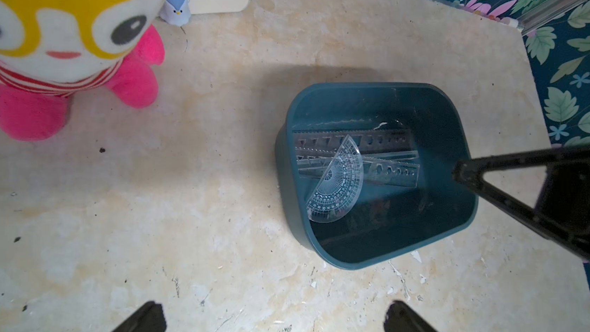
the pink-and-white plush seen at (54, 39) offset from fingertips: left: 10 centimetres, then up: 9 centimetres, then forward: 6 centimetres
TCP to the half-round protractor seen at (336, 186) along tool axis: 19 centimetres
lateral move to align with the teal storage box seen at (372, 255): right: 9 centimetres
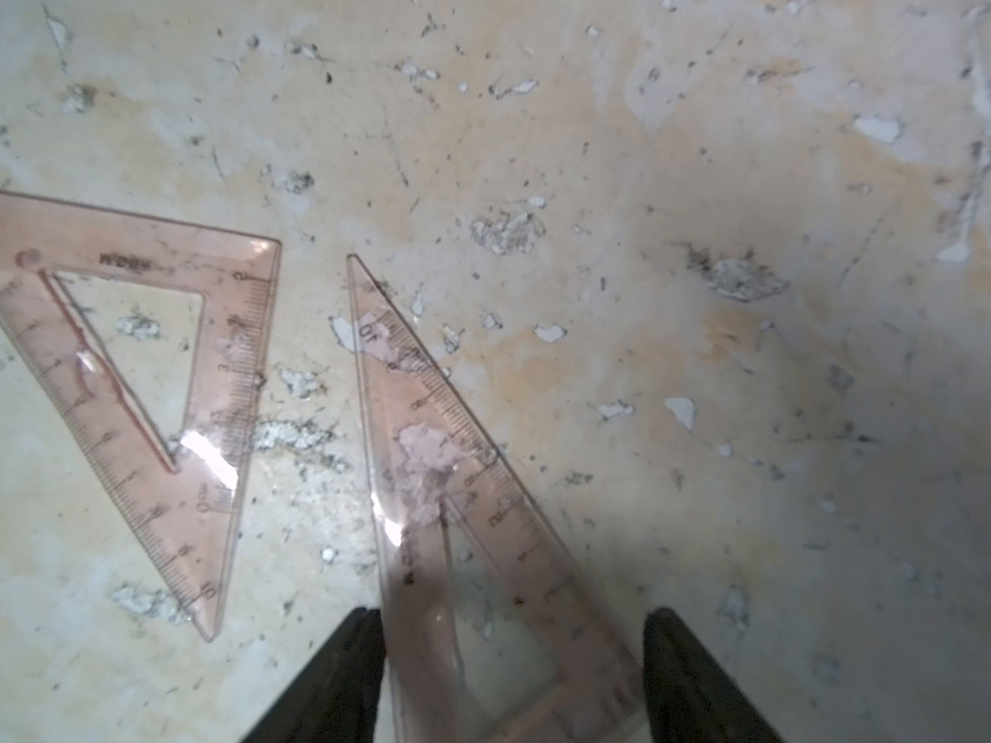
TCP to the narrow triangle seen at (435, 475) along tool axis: 2 centimetres
